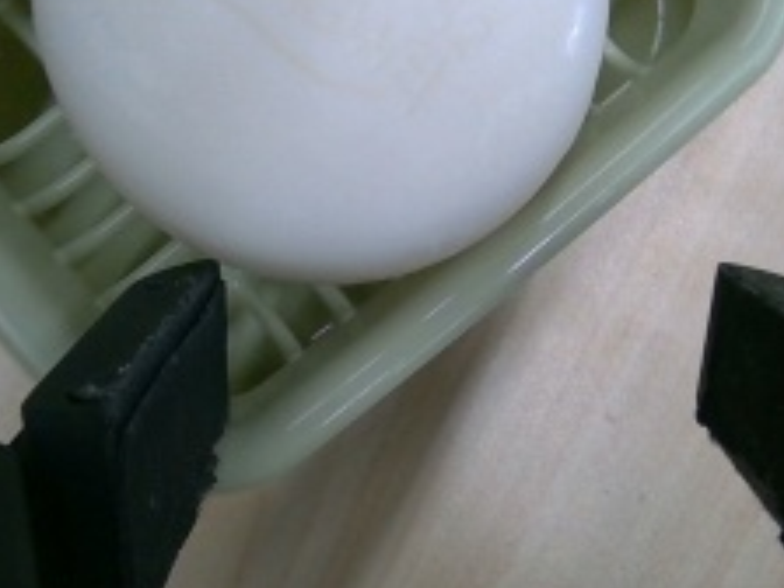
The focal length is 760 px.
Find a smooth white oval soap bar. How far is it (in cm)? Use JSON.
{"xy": [320, 8], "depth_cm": 8.4}
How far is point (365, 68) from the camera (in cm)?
8.4
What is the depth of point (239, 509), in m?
0.133
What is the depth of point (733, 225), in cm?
14.1
